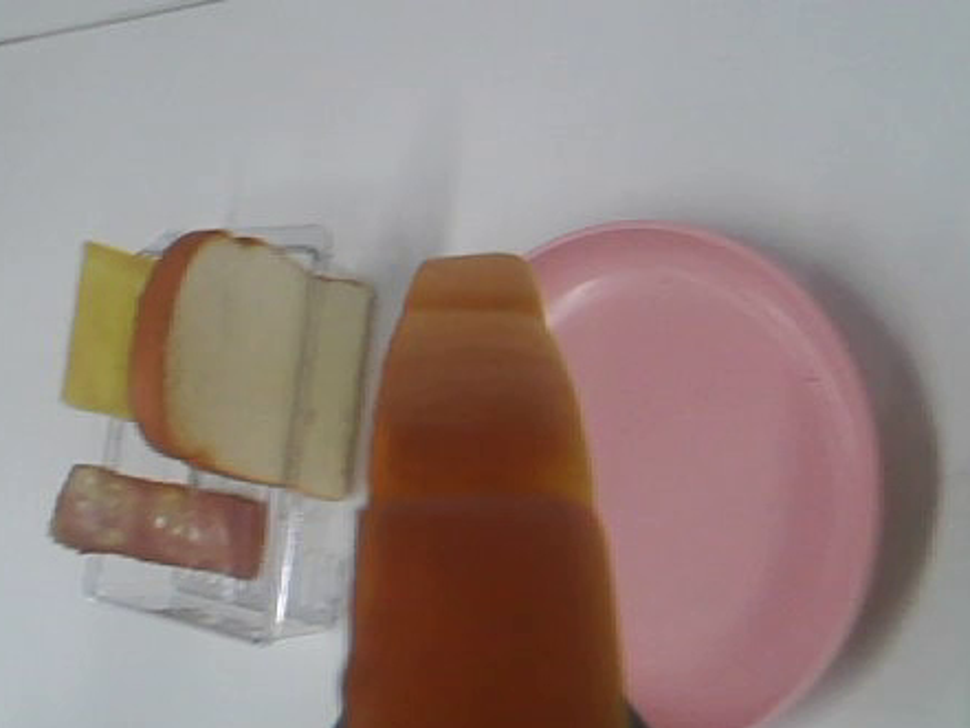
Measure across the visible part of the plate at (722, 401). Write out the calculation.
Actual size ≈ 17.9 cm
Edge pixels: (676, 227), (785, 710)
Apparent size = √((785 − 676)² + (710 − 227)²) = 495 px
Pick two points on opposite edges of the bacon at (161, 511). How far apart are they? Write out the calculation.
Actual size ≈ 4.0 cm
Edge pixels: (152, 560), (167, 483)
Apparent size = √((167 − 152)² + (560 − 483)²) = 78 px
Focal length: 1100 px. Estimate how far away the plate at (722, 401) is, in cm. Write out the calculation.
Depth = focal length × actual size / apparent size = 1100 × 17.9 / 495 = 39.8 cm
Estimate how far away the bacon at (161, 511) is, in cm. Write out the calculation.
Depth = focal length × actual size / apparent size = 1100 × 4.0 / 78 = 56.4 cm
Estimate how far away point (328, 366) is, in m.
0.51
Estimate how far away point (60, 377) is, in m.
0.68
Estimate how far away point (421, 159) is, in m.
0.53
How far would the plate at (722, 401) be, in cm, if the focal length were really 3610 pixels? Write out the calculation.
Depth = focal length × actual size / apparent size = 3610 × 17.9 / 495 = 130.5 cm
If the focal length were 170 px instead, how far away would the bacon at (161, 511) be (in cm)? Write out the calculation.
Depth = focal length × actual size / apparent size = 170 × 4.0 / 78 = 8.7 cm
